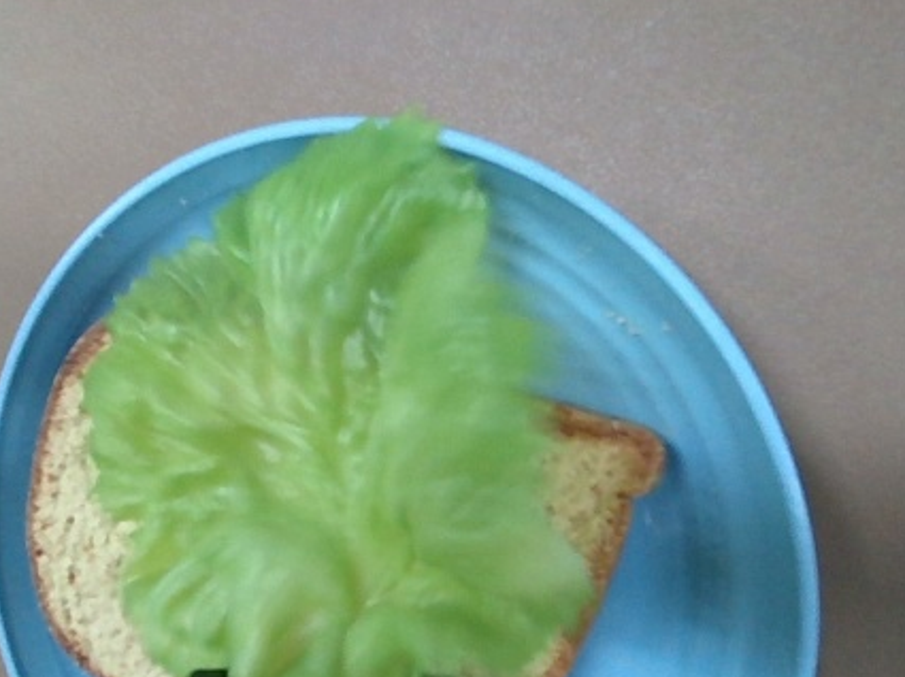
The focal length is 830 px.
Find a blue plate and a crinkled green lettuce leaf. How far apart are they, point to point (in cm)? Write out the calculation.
Blue plate: at (714, 550), depth ≈ 16.3 cm
Crinkled green lettuce leaf: at (331, 465), depth ≈ 15.6 cm
Gap across the image ≈ 7.8 cm
Depth gap = 16.3 - 15.6 = 0.7 cm
Total distance = √(gap across the image² + depth gap²) = √(7.8² + 0.7²) = 7.8 cm
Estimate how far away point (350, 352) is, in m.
0.16
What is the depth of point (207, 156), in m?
0.17
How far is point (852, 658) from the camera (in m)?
0.17
